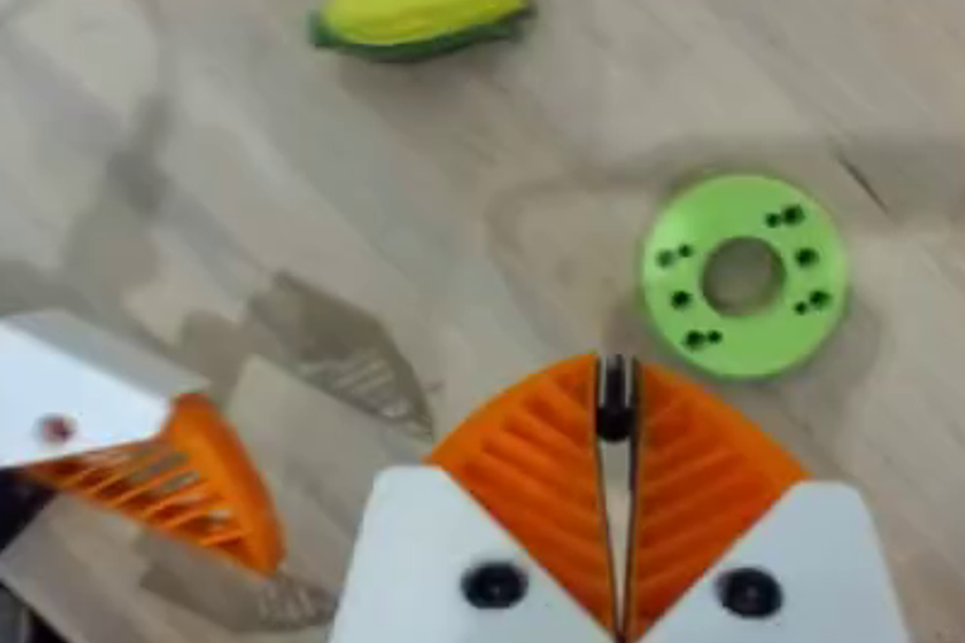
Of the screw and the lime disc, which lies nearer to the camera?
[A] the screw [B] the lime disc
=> A
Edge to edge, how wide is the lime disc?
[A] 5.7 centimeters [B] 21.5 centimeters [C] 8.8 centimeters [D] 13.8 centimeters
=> C
